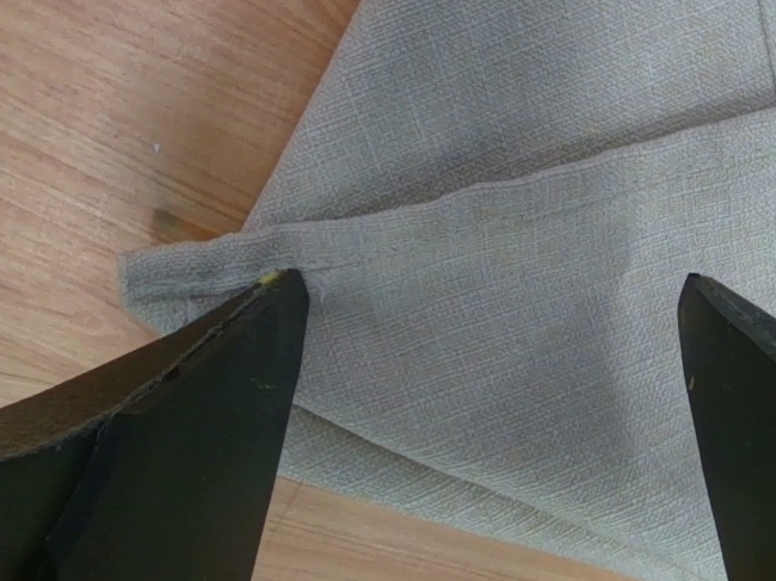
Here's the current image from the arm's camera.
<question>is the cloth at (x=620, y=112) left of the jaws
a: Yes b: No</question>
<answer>b</answer>
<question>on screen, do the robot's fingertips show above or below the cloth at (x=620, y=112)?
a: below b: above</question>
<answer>a</answer>
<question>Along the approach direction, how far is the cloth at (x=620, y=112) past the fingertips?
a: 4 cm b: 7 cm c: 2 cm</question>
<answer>a</answer>
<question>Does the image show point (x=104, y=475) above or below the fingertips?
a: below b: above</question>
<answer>a</answer>
